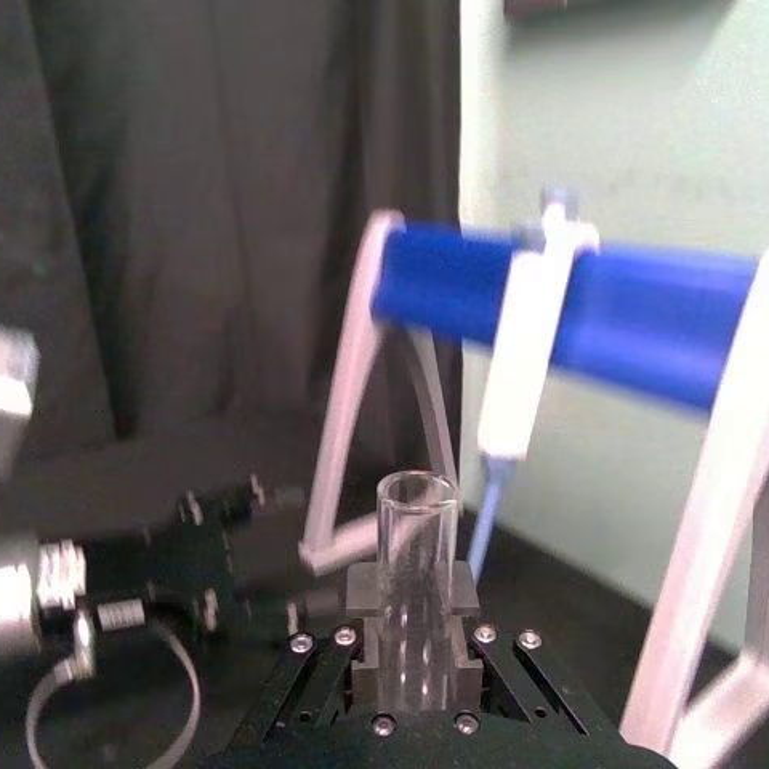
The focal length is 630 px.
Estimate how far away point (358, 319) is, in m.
0.480
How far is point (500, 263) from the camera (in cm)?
37.4
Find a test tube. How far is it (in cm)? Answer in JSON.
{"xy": [428, 551], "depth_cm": 13.9}
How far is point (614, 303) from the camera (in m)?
0.319
